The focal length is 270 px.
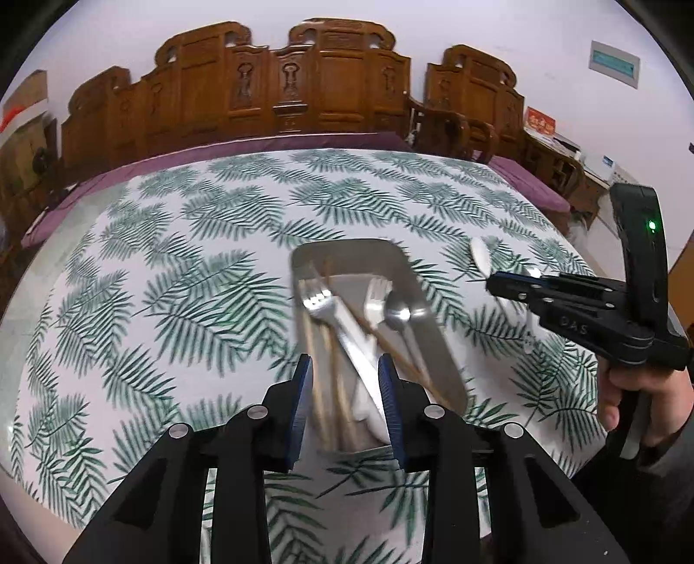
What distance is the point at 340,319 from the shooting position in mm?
262

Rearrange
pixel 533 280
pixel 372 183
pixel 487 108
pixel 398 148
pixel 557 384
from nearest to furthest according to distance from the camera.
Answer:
pixel 533 280 < pixel 557 384 < pixel 372 183 < pixel 398 148 < pixel 487 108

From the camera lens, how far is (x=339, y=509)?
0.527 feet

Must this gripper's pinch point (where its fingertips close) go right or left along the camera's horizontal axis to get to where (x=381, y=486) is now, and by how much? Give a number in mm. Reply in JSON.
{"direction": "right", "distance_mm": 28}

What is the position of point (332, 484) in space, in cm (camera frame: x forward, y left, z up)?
(17.5, 1.2, -15.2)

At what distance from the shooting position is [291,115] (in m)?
1.050

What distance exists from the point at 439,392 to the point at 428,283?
0.152m

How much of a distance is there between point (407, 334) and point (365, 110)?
125.8cm

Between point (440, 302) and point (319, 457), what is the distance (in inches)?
8.76

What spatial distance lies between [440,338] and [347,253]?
0.141m

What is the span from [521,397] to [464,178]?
57.8 centimetres

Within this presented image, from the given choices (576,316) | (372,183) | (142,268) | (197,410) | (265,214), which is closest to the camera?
(576,316)

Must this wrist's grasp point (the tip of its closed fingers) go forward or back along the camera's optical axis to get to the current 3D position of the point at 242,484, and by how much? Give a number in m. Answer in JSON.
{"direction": "back", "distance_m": 0.079}

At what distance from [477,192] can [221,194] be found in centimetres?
57.3

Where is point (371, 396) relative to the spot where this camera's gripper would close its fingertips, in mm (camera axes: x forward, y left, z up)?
(90, -22, -53)

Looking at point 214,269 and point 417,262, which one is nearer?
point 214,269

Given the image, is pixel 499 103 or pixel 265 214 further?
pixel 499 103

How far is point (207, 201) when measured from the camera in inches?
17.05

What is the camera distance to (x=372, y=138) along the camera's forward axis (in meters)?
1.100

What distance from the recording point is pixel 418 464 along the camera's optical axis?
2.67 inches

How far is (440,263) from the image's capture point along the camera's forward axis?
36.1 centimetres

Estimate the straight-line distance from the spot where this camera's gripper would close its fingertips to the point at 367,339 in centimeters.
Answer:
12.6

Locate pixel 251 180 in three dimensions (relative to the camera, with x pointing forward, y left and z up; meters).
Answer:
(0.494, 0.197, 0.238)

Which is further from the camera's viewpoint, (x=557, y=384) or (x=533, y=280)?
(x=557, y=384)

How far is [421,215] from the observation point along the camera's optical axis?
1.455ft

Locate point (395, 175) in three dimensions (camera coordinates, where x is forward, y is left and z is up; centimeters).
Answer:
(55.2, -11.0, 27.0)

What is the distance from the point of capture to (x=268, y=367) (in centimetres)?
24.1
